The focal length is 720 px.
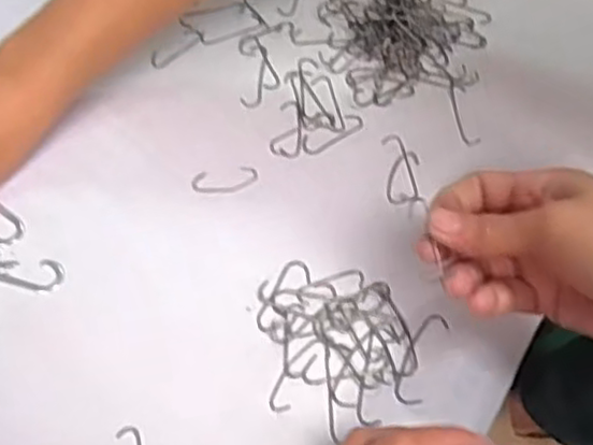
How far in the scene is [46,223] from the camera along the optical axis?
0.385 m

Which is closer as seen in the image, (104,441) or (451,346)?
(104,441)

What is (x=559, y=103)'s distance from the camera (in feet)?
1.494

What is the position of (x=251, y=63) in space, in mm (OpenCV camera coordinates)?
(-28, -99, 448)

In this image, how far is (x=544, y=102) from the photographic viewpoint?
0.455 m

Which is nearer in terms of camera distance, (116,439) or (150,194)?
(116,439)

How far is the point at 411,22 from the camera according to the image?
1.520 ft

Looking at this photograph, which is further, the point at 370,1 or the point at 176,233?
the point at 370,1

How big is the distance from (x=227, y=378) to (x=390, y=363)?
83mm

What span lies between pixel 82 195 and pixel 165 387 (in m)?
0.121

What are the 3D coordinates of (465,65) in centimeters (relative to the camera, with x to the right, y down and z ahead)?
(10.6, -9.9, 46.3)

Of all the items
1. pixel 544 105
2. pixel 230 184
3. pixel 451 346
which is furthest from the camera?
pixel 544 105

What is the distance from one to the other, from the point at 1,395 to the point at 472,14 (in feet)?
1.211

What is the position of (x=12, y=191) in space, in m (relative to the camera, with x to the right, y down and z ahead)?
(-0.158, -0.017, 0.392)

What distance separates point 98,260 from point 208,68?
0.467 feet

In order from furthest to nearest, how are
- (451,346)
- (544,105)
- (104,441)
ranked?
(544,105) → (451,346) → (104,441)

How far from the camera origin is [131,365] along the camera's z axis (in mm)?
353

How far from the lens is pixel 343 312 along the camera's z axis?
377mm

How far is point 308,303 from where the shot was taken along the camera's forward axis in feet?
1.240

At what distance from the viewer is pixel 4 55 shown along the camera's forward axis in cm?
37.9

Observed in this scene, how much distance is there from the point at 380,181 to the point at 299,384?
0.425 feet

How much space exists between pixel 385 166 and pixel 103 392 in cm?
20.2

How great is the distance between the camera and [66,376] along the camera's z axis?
0.347m
